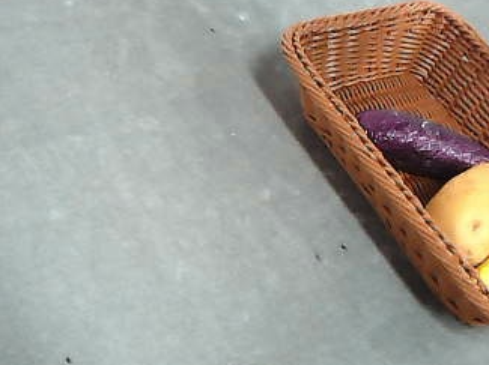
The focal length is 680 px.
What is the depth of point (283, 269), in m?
0.473
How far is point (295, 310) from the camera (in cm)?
45.7
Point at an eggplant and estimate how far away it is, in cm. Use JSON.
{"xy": [419, 146], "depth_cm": 53.3}
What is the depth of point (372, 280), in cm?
48.9
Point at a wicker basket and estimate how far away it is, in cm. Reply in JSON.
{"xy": [410, 56], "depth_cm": 63.2}
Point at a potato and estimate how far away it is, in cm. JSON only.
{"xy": [476, 209], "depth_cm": 48.2}
